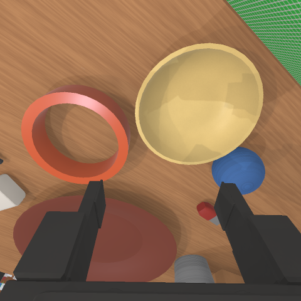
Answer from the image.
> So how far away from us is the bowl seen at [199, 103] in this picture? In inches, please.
6.6 inches
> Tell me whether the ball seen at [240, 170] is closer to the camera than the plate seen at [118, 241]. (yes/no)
yes
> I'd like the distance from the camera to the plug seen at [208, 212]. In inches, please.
9.0 inches
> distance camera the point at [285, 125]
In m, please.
0.183 meters
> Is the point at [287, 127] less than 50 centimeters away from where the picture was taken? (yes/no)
yes
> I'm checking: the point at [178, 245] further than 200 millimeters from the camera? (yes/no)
yes
